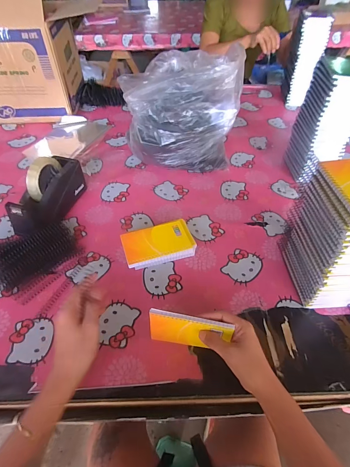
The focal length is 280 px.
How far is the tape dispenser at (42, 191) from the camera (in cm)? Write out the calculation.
Edge pixels: (72, 158), (15, 234)
Real size ≈ 21.8 cm
Size in pixels = √((72 − 15)² + (234 − 158)²) = 95 px
Depth = focal length × real size ÷ size in pixels = 280 × 21.8 ÷ 95 = 64.3 cm
